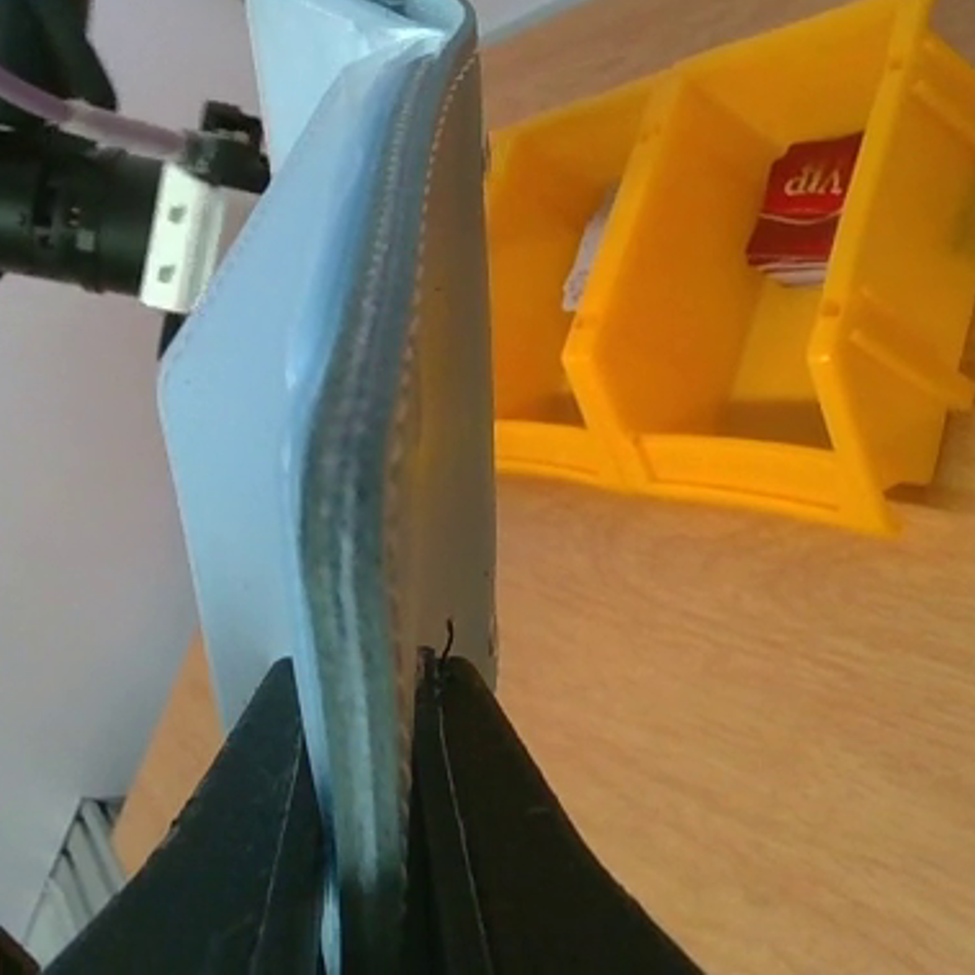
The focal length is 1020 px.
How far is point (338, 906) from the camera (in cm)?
6.7
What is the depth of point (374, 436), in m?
0.077
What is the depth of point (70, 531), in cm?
86.7
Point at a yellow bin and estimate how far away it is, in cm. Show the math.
Position in the image: (695, 382)
Edges: (707, 499), (783, 29)
Span in the image = sqrt((783 - 707)^2 + (499 - 29)^2) = 476 px
Physical span: about 18.0 cm
Depth = focal length * physical span / span in the image = 1020 * 18.0 / 476 = 38.6 cm
